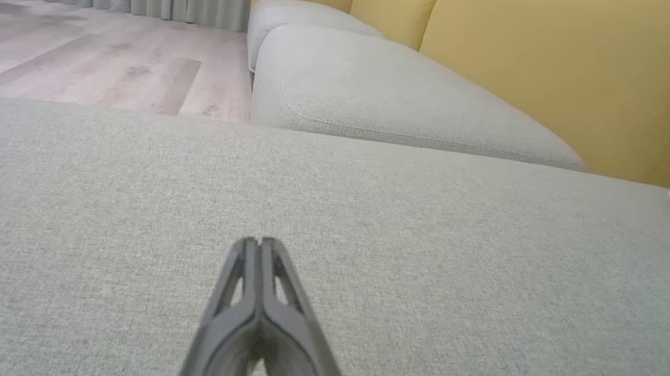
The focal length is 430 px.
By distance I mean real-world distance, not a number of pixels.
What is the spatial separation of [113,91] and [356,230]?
1.567 meters

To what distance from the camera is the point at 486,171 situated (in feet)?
1.506

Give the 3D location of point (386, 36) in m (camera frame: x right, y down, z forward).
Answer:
(0.220, -0.669, 1.995)

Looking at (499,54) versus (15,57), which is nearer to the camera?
(499,54)

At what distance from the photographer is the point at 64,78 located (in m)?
1.533

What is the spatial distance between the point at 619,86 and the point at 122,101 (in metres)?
1.405

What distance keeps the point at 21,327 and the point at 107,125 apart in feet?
0.832

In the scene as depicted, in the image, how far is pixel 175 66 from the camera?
6.670 ft

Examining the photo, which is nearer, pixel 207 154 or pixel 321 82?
pixel 207 154

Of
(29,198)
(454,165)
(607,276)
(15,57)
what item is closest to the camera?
(29,198)

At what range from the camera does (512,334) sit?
24.1cm

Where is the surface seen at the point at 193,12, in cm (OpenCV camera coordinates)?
(-111.8, -140.1, 330.6)

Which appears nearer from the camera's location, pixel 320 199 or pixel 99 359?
pixel 99 359

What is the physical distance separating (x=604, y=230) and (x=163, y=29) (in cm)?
305.1

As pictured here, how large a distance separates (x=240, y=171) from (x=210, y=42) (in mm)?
2727

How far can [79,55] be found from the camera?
6.113 ft

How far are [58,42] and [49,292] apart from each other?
2338mm

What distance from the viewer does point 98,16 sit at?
9.325 ft

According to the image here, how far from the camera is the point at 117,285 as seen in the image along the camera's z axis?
0.628 feet

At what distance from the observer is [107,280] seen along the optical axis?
0.193 meters

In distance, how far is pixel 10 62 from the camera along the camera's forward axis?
1.555 metres

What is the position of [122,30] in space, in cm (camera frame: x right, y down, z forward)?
(-134.3, -101.6, 257.2)

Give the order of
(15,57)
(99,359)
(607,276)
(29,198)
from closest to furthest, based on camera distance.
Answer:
(99,359) → (29,198) → (607,276) → (15,57)
